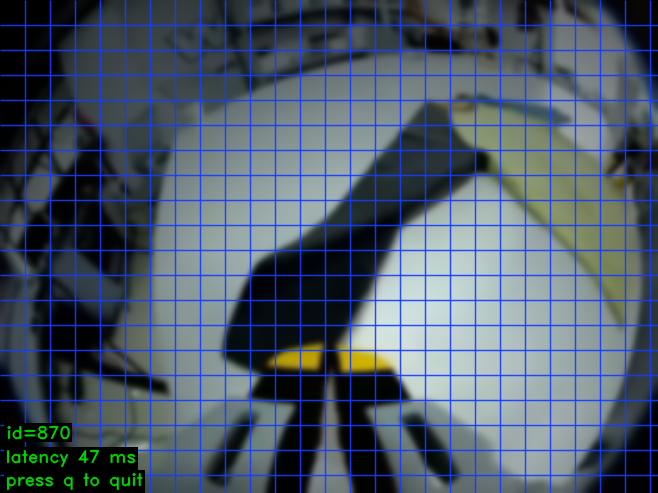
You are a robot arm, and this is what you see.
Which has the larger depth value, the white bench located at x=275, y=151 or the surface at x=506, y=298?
white bench located at x=275, y=151

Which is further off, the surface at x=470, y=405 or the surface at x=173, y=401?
surface at x=173, y=401

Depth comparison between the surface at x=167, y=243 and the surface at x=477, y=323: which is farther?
surface at x=167, y=243

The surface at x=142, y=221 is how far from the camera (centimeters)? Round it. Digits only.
169

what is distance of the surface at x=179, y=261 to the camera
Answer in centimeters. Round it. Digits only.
22

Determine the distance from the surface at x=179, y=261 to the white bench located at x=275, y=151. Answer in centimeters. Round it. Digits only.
21

